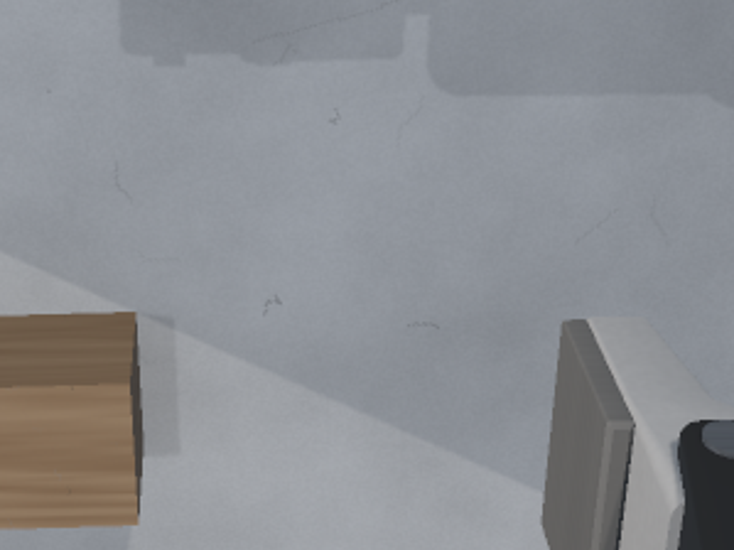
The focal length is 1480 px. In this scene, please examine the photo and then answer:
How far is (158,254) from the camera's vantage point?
0.943ft

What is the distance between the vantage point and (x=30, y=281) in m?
0.287

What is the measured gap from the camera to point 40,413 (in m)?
0.269

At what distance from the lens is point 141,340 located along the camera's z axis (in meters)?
0.296

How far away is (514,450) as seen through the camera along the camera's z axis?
0.316 metres
